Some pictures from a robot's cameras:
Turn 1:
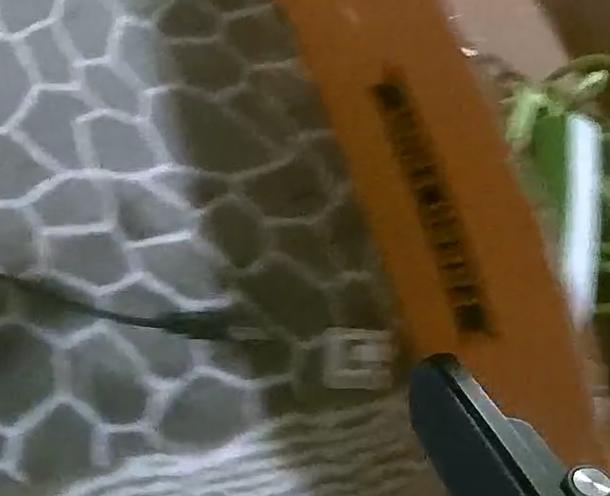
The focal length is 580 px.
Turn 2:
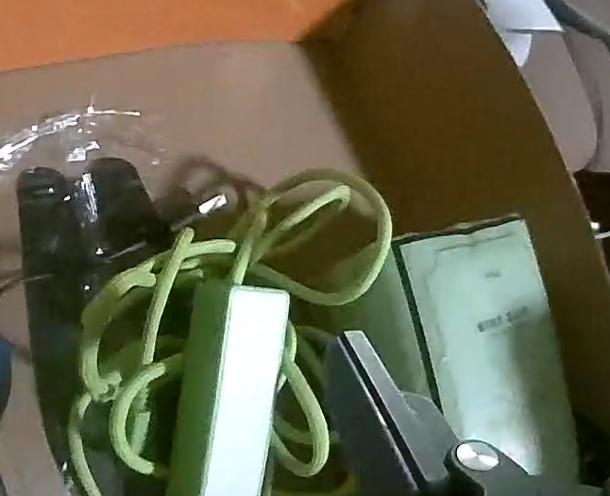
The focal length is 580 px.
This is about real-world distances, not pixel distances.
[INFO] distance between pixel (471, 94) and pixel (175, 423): 194 millimetres.
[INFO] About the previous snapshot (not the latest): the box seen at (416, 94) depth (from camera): 187 millimetres.
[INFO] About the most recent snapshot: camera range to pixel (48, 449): 181 millimetres.
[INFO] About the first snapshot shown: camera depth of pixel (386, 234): 225 millimetres.
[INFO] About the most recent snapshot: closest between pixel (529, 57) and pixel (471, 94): Pixel (471, 94).
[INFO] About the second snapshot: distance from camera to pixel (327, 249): 262 millimetres.
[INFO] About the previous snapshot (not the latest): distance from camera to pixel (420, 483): 216 millimetres.
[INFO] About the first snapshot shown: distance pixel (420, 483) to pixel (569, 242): 114 millimetres.
